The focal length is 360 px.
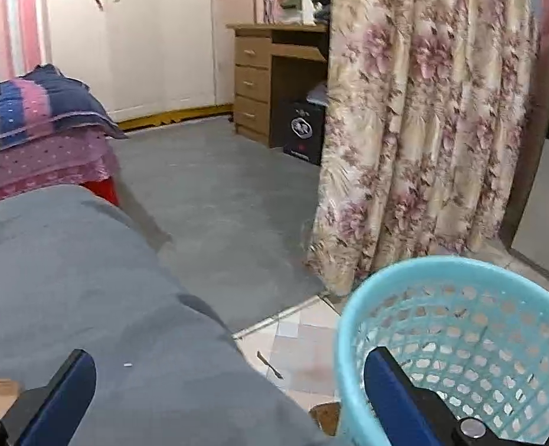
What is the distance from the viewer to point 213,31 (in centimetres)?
248.1

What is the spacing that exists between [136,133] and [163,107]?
30.8cm

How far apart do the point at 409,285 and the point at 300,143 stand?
1746 mm

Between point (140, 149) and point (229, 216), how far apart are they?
1.005 metres

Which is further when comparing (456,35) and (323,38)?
(323,38)

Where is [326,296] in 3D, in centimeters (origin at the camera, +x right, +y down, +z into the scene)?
(15.2, 21.0, 103.5)

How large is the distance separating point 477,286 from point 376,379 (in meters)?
0.269

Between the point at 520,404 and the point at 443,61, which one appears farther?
the point at 443,61

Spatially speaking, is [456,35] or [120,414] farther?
[456,35]

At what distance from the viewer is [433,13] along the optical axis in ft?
2.141

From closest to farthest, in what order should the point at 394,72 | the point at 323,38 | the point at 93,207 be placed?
the point at 93,207 → the point at 394,72 → the point at 323,38

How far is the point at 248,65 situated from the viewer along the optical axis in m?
2.054

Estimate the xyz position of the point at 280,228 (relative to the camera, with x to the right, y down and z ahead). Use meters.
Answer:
(0.021, 0.021, 1.356)

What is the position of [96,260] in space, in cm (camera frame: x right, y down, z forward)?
(-15.4, 3.1, 28.9)

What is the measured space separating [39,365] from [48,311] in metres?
0.053

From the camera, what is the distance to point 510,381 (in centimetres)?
29.8

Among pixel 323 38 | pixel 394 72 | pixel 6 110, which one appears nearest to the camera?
pixel 394 72

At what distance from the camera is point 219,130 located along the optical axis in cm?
244.3

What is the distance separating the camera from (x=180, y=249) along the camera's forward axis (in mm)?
1192

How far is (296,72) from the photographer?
6.413 ft

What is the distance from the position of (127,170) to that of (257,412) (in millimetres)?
1814

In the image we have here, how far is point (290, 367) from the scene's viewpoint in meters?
0.811

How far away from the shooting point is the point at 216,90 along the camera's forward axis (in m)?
2.711
